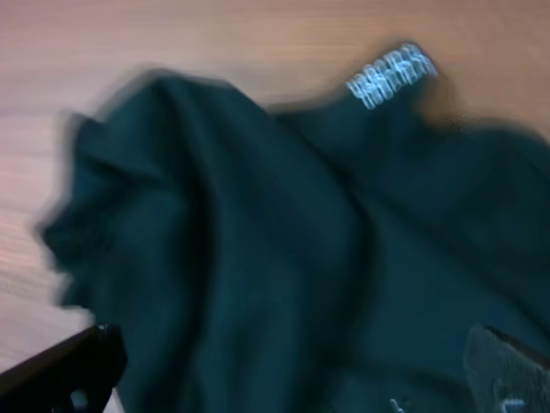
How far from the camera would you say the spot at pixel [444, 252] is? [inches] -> The spot at pixel [444, 252] sits about 9 in away.
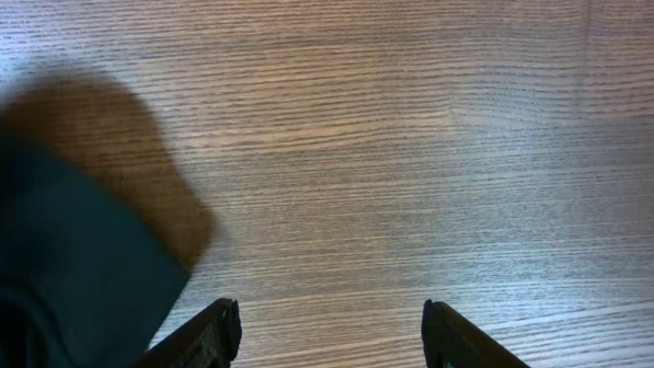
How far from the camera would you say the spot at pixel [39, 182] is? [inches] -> The spot at pixel [39, 182] sits about 7 in away.
